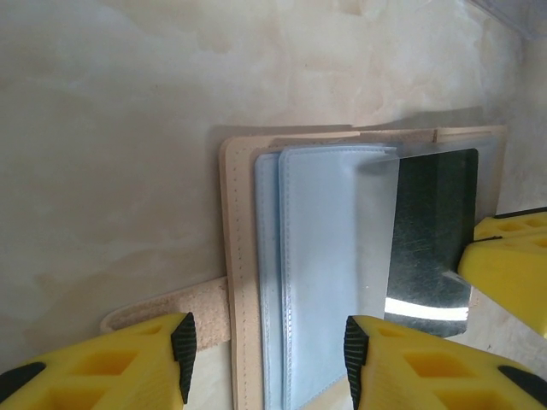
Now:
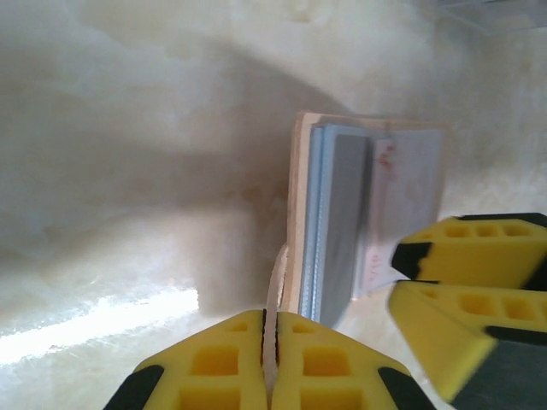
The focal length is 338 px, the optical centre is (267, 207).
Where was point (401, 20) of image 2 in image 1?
[451, 17]
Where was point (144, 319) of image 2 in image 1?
hidden
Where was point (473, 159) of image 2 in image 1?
[512, 173]
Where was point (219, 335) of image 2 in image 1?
on the gripper
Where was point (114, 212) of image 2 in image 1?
[129, 251]
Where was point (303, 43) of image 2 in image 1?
[354, 39]
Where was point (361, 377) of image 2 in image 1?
on the gripper
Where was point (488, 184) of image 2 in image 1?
[524, 200]
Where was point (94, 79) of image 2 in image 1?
[105, 73]
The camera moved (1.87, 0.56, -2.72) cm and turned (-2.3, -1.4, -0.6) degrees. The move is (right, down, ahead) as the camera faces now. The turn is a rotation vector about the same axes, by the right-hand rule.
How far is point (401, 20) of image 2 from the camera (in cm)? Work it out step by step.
In image 1: (451, 17)
Lens distortion: small
With the camera's turn undone = (451, 17) rotated by (2.3, 1.4, 0.6) degrees = (469, -2)
Shift in x = 469 - 401 = 68 px
Pixels from centre = 469 - 267 = 202 px
Depth = (focal length * move right - pixels from centre * move ahead) / shift = (338 * 1.87 - 202 * (-2.72)) / 68 = (632.06 - (-549.44)) / 68 = 1181.5 / 68 = 17.4 cm
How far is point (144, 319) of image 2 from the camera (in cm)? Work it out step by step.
In image 1: hidden, so can't triangulate
Depth ≈ 12.7 cm
